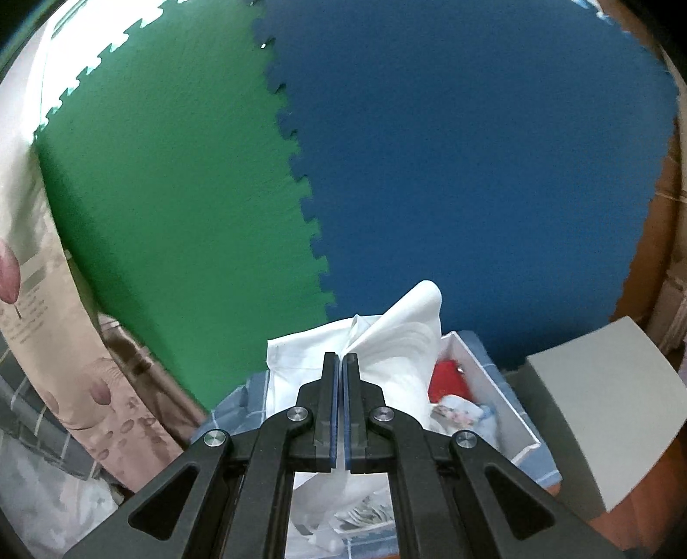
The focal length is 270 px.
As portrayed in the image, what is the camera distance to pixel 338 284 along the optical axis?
1.659 ft

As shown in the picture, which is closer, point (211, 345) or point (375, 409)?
point (375, 409)

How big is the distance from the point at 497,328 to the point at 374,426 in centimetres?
61.6

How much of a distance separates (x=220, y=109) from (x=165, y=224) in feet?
0.793

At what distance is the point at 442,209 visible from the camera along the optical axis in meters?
0.430

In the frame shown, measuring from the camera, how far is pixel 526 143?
34.8 centimetres

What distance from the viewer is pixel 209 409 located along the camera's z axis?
0.639 m

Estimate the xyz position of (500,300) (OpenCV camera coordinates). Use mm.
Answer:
(352, 43, 526)

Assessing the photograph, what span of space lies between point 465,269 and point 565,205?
0.936 feet

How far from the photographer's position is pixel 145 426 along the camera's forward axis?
44.3 centimetres

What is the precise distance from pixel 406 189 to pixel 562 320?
0.600 m

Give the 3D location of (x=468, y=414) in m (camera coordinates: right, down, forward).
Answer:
(0.145, 0.153, 0.256)

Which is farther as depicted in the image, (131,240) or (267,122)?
(131,240)

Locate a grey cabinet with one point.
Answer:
[605, 414]

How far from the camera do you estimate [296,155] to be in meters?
0.374

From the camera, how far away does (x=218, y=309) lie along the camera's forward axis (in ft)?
1.723

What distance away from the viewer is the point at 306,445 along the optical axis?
0.067 metres

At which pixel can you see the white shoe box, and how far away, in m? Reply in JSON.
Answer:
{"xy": [490, 399], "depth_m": 0.287}

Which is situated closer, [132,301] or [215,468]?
[215,468]
